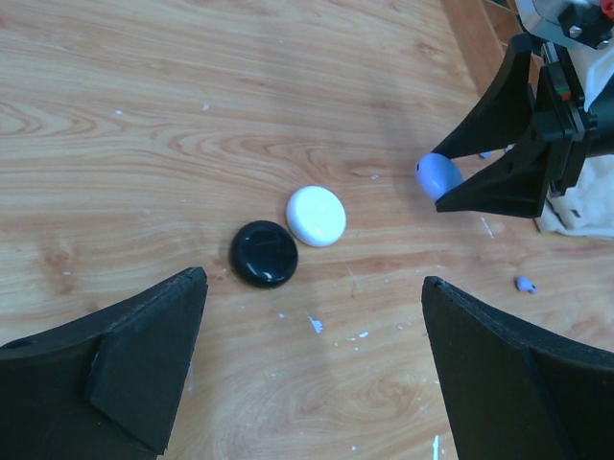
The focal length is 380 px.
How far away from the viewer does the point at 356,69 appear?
0.41 m

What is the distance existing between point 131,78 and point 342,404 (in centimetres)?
28.4

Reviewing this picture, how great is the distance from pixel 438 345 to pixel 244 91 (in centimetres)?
27.5

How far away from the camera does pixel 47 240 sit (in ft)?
0.70

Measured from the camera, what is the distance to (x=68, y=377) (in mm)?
70

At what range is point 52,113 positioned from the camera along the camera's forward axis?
0.789 ft

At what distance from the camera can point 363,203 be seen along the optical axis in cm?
34.3

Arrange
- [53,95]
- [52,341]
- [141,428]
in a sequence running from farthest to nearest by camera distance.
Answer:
[53,95]
[141,428]
[52,341]

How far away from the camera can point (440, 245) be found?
0.37 metres

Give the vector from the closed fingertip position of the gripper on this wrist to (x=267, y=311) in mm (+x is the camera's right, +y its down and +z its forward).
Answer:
(-31, 36, 112)

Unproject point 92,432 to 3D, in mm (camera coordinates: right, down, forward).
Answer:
(-46, 42, 77)

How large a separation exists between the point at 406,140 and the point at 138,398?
0.37 meters

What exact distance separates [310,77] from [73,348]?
0.35 meters

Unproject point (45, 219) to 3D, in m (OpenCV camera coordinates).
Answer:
(-0.157, -0.008, 0.217)

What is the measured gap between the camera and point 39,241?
0.695 ft

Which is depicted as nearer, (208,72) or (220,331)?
(220,331)

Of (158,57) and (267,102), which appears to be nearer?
(158,57)

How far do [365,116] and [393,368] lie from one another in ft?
0.81

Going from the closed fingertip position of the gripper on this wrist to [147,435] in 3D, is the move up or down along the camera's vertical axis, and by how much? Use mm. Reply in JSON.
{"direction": "down", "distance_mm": 37}

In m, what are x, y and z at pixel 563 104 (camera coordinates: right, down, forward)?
(0.151, -0.077, 0.223)

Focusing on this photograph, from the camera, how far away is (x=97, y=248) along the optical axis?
225 millimetres

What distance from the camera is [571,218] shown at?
467 millimetres

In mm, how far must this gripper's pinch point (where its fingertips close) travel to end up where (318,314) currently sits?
138

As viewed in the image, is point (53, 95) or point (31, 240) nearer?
point (31, 240)

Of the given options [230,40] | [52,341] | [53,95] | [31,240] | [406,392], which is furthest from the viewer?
[230,40]

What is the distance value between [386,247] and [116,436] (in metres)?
0.28

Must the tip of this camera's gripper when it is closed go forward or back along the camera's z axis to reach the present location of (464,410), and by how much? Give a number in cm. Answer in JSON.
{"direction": "back", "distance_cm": 4.6}
